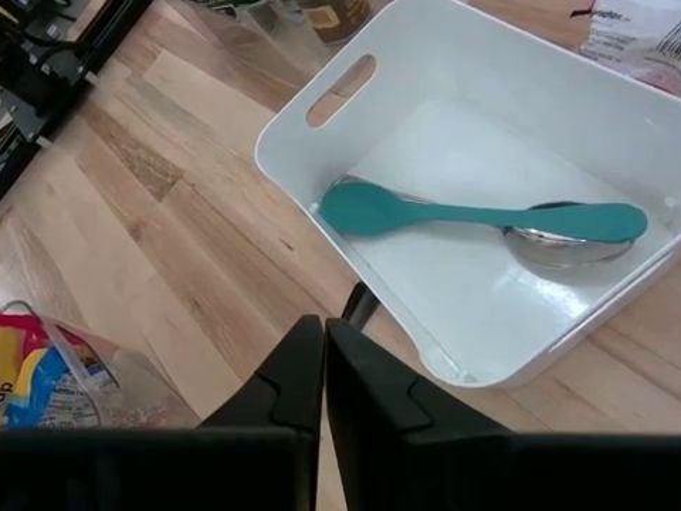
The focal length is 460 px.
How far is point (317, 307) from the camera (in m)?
0.315
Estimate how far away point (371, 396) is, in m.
0.067
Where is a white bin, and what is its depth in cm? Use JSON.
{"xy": [487, 121], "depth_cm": 29.6}
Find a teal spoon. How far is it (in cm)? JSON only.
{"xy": [363, 210], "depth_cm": 30.4}
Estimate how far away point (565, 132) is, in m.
0.246
